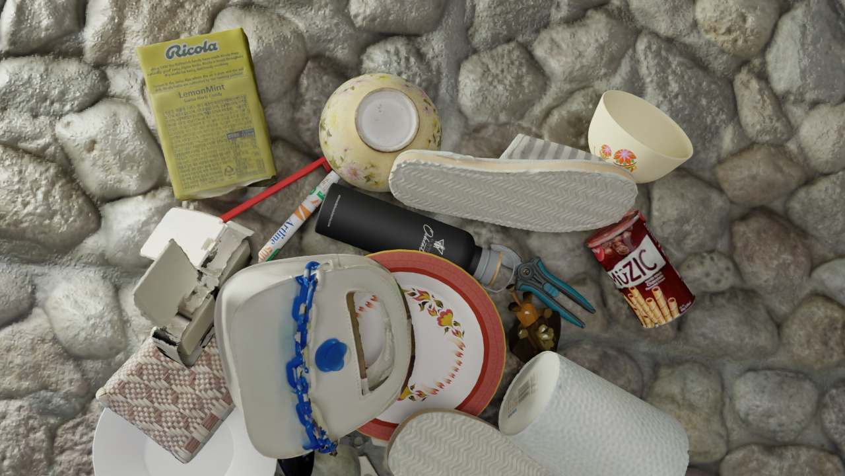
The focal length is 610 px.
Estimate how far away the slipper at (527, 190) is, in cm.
67.8
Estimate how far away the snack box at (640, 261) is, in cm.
70.5
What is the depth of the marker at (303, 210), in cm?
71.1
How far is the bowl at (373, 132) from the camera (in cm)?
68.8
